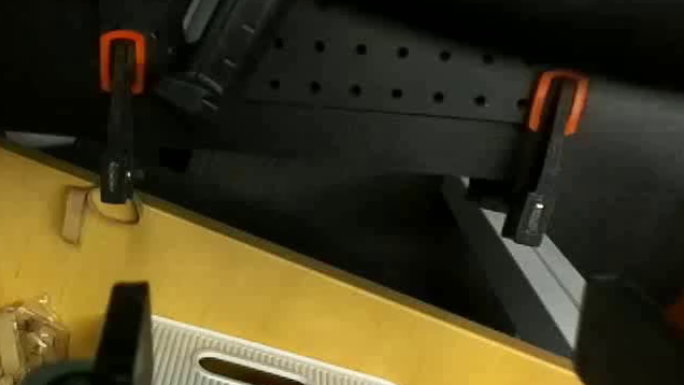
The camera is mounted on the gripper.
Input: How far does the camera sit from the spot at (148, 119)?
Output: Maybe 56 centimetres.
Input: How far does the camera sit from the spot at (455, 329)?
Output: Maybe 70 centimetres.
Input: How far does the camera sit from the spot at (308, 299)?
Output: Maybe 68 centimetres.
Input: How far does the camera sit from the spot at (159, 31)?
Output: Maybe 53 centimetres.
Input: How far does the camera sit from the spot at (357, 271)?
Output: Maybe 146 centimetres.
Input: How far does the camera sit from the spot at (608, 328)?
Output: Maybe 16 centimetres.
